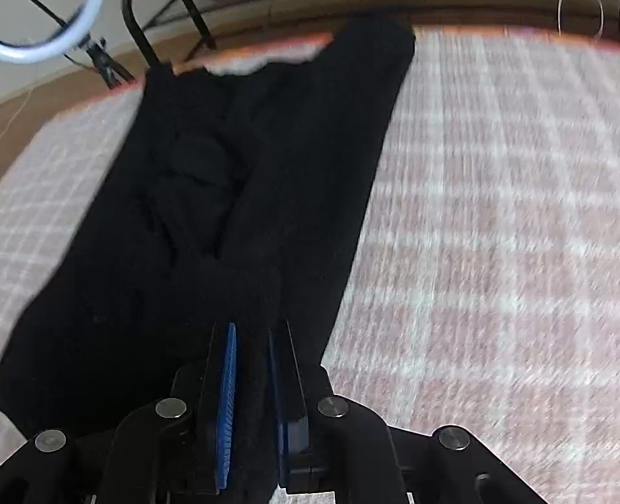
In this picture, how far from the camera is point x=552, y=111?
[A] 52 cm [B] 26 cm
B
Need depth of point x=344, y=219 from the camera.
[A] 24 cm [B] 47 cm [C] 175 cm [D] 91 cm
A
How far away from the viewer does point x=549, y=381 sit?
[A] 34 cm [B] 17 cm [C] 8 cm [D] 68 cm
B
